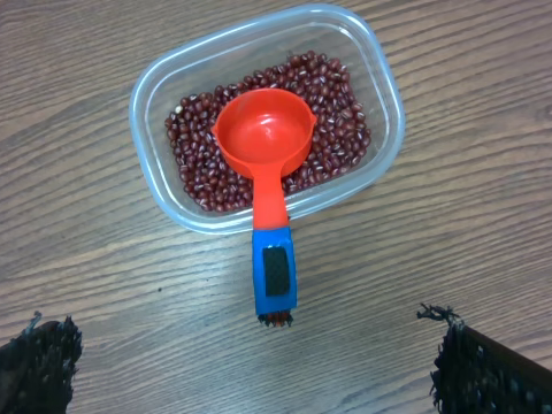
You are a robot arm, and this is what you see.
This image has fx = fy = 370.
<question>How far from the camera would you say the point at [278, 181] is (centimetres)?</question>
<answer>Looks like 22.2 centimetres.</answer>
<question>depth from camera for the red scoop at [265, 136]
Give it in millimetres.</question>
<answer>262 millimetres from the camera.</answer>
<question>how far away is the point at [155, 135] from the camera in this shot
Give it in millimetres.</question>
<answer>Approximately 233 millimetres.</answer>
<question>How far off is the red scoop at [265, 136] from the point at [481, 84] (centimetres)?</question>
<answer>Looks like 18.2 centimetres.</answer>
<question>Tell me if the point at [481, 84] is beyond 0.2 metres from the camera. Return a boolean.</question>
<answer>true</answer>
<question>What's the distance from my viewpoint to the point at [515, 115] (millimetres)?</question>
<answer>It's about 300 millimetres away.</answer>
